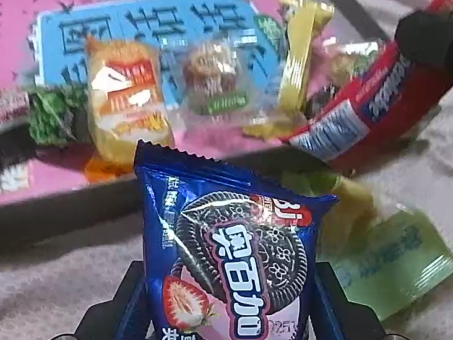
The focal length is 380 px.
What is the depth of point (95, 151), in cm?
16.3
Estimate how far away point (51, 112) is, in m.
0.17
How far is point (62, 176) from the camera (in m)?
0.17
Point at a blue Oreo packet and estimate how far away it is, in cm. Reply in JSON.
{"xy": [229, 241], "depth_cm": 10.6}
